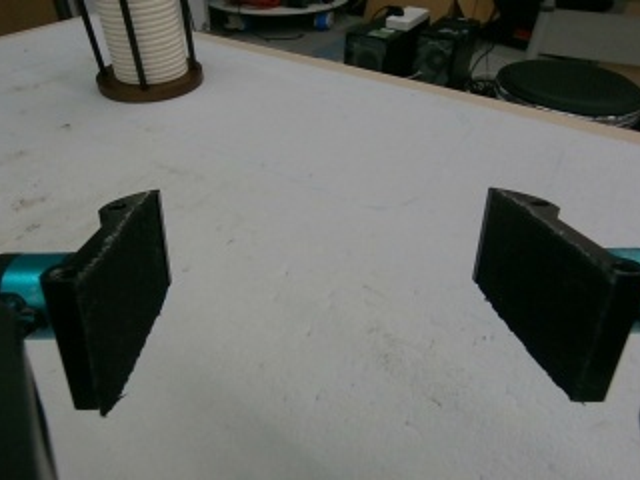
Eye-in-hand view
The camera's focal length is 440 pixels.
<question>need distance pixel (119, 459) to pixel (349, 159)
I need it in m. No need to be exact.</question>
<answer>Looks like 0.25 m.</answer>
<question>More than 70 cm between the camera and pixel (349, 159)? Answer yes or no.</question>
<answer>no</answer>
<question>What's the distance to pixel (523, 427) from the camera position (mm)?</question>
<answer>I'd estimate 181 mm.</answer>
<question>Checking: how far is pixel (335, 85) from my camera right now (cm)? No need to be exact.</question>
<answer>The camera is 44 cm from pixel (335, 85).</answer>
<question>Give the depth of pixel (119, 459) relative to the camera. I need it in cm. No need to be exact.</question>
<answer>The camera is 16 cm from pixel (119, 459).</answer>
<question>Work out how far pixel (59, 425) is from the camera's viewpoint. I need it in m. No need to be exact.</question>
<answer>I'd estimate 0.17 m.</answer>
